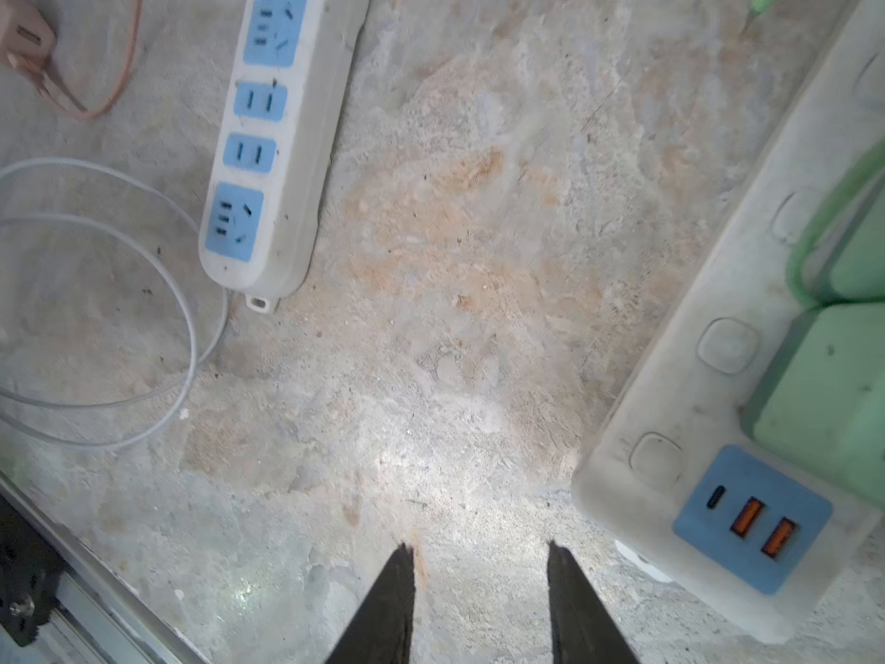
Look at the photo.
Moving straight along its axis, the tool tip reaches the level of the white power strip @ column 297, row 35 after 166 millimeters.
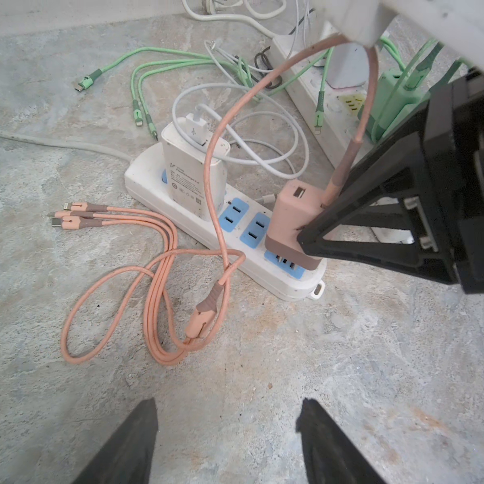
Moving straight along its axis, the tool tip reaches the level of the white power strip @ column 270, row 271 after 126 millimeters.
